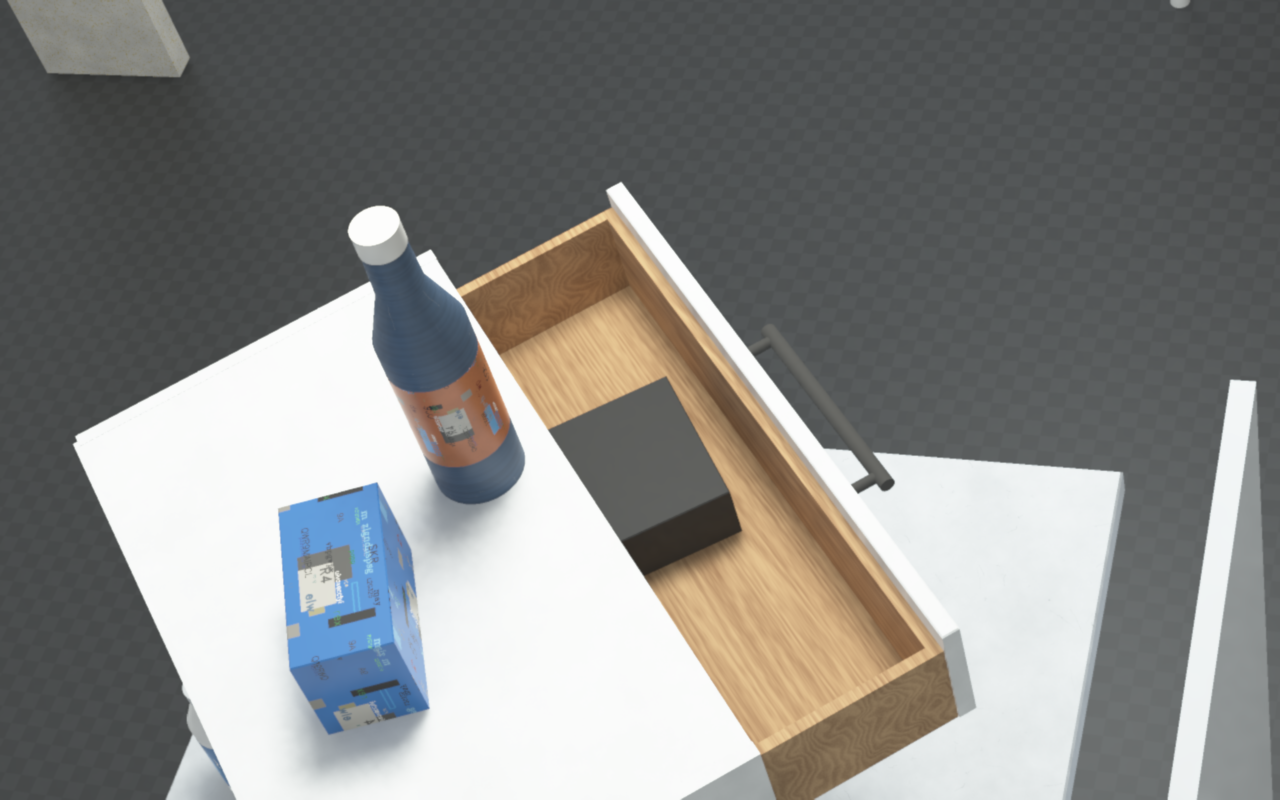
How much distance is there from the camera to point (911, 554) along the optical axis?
211.4 centimetres

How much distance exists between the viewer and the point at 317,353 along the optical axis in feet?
5.501

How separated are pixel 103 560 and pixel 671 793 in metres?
2.149

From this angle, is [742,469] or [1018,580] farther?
[1018,580]

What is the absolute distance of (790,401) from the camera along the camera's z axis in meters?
3.325

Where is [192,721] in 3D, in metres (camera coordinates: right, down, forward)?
(-0.368, 0.264, 2.030)

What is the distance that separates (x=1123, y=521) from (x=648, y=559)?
62.68 inches

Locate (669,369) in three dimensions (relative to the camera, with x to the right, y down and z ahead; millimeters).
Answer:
(21, -21, 1734)

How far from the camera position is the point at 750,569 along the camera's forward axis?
1.612 meters

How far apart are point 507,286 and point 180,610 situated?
338mm

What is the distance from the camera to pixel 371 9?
4022mm

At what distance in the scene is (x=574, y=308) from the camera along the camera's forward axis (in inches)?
70.10

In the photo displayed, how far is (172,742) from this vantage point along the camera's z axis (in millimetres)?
3195

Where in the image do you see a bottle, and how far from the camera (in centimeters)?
[436,368], 146.3 centimeters

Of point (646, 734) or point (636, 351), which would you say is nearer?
point (646, 734)

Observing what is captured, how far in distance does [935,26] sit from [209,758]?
2023 mm

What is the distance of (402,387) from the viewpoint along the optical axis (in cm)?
148.1
